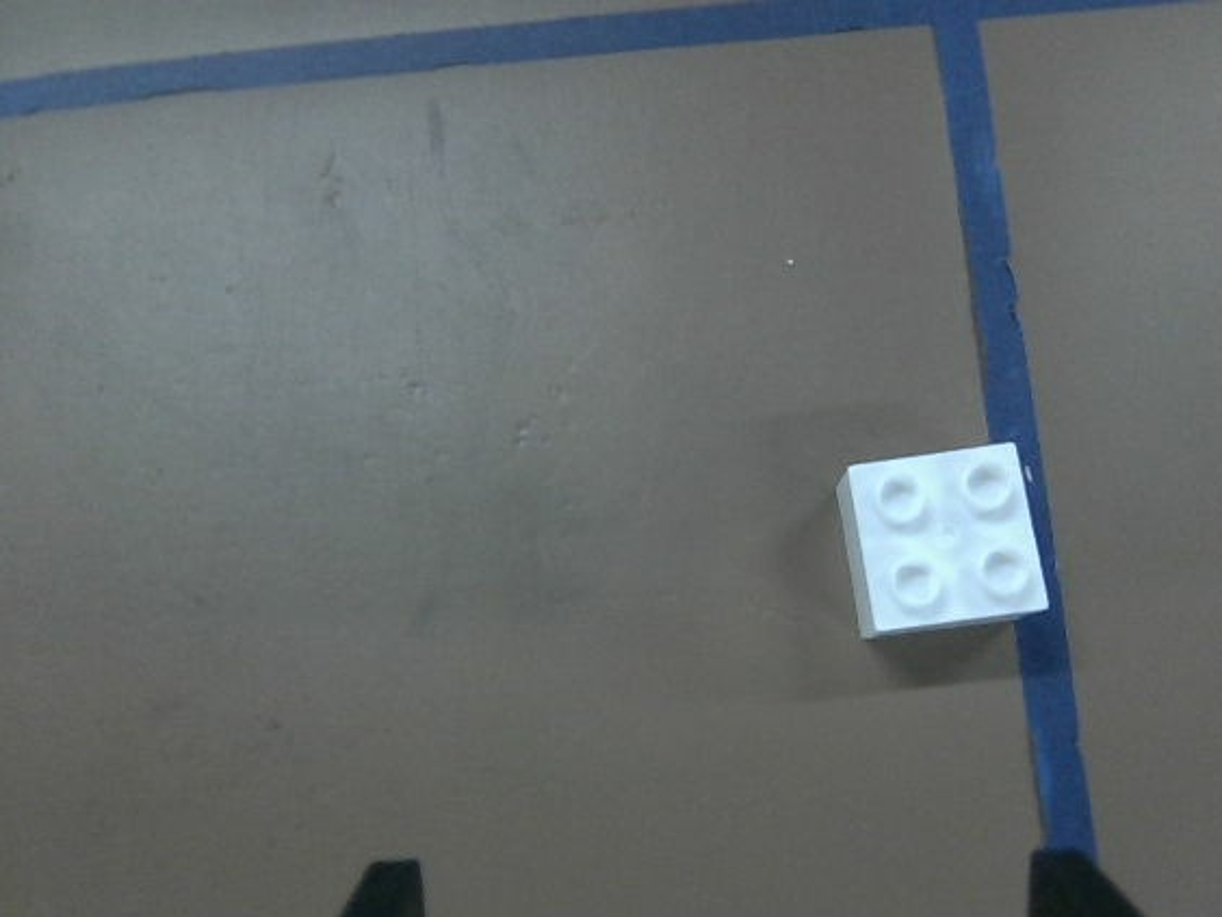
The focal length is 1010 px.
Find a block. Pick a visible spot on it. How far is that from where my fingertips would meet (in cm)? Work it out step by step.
Where the fingertips would meet: pixel (720, 885), depth ≈ 16.0 cm
Block: pixel (937, 525), depth ≈ 18.7 cm
Ahead = object depth − fingertip depth = 18.7 − 16.0 = 2.7 cm
Right of the fingertips ≈ 4.2 cm
Down from the fingertips ≈ -5.7 cm
Distance = √(ahead² + right² + down²) = √(2.7² + 4.2² + (-5.7)²) = 7.6 cm
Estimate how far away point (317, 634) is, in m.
0.211
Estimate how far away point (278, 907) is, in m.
0.201
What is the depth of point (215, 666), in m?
0.210
